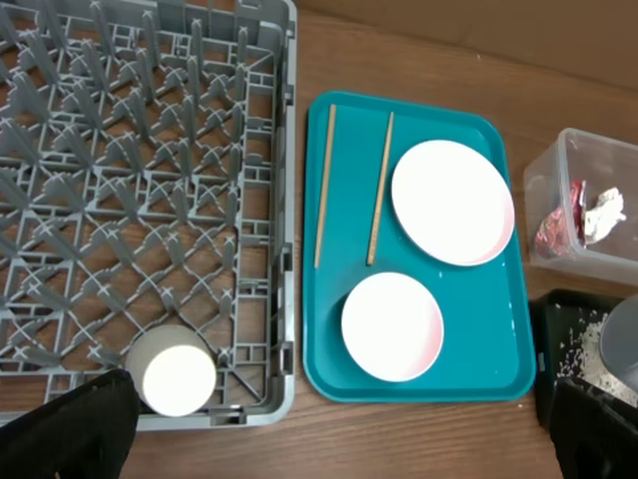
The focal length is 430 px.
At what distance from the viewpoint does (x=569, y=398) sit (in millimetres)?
86

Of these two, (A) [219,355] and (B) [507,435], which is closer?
(A) [219,355]

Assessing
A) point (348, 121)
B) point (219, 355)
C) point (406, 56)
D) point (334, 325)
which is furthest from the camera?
point (406, 56)

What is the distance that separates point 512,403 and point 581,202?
0.31 meters

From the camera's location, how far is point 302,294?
1.678 feet

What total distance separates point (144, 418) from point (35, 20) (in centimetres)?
47.7

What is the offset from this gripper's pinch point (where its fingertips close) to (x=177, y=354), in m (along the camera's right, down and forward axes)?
(-0.119, 0.059, 0.260)

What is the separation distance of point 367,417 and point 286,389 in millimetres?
150

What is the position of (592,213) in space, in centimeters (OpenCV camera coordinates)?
(41.4, -3.9, 62.6)

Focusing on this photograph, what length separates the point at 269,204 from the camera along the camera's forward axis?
1.743ft

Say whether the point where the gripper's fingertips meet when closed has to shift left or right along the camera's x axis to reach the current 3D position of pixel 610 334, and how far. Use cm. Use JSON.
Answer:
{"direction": "right", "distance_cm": 32.9}

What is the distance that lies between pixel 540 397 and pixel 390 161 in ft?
1.20

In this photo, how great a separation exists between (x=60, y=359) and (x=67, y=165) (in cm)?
20.7

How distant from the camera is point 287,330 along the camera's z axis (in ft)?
1.30

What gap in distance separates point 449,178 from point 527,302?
200mm

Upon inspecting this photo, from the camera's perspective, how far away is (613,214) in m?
0.63

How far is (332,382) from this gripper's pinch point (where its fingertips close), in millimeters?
412

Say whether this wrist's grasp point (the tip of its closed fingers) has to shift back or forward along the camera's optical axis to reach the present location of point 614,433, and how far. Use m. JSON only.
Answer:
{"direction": "back", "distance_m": 0.024}

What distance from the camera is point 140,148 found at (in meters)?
0.53

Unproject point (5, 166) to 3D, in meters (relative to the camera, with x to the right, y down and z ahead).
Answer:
(-0.334, -0.078, 0.479)

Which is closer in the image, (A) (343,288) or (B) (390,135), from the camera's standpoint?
(A) (343,288)

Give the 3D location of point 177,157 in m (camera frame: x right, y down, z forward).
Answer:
(-0.169, -0.098, 0.529)

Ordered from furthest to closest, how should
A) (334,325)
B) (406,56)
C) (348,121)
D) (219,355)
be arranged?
1. (406,56)
2. (348,121)
3. (334,325)
4. (219,355)

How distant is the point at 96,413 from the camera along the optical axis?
0.08 metres

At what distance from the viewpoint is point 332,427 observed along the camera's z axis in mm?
473

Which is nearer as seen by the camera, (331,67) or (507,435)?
(507,435)

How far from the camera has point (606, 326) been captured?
0.48 m
